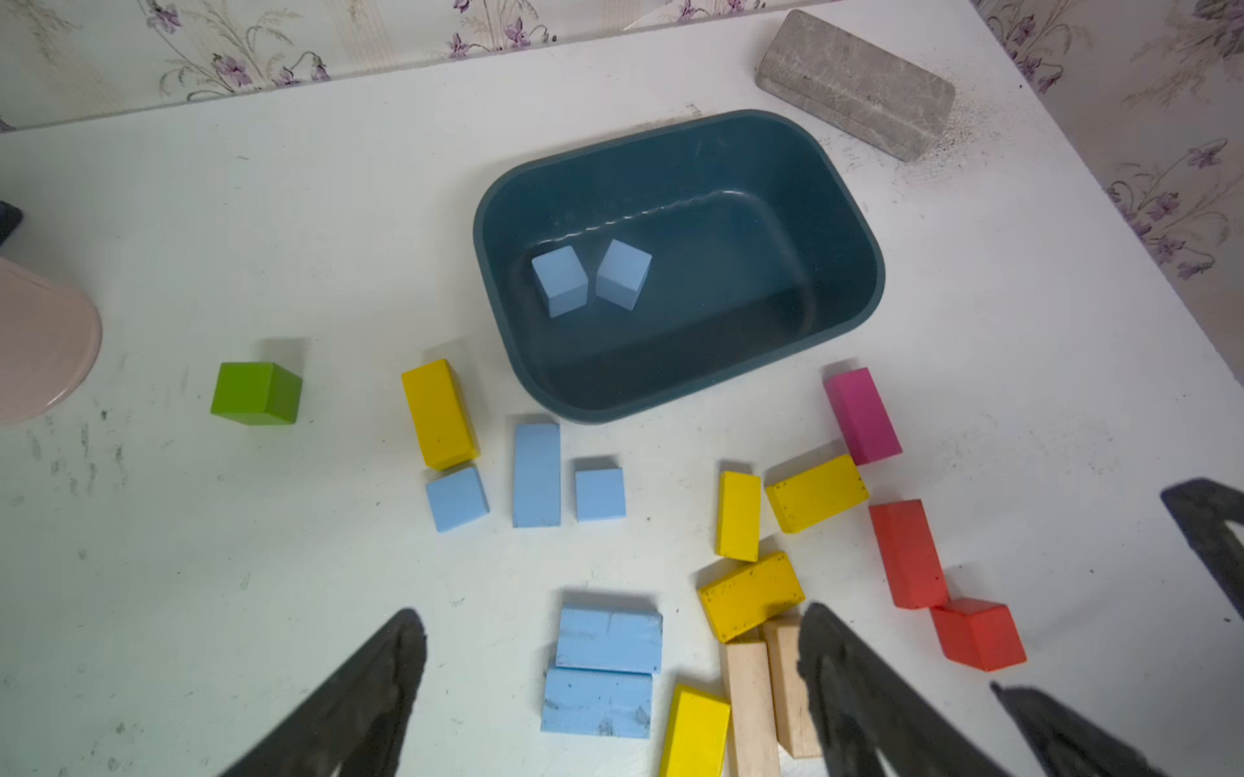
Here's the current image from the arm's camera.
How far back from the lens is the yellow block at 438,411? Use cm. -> ~26.3 cm.
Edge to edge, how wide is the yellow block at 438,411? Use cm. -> ~3.0 cm.
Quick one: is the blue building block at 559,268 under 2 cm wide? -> Nope.
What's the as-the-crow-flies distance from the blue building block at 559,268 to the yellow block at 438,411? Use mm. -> ~116 mm.
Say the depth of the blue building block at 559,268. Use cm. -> ~29.4 cm.
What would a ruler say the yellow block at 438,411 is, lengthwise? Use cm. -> ~6.1 cm.
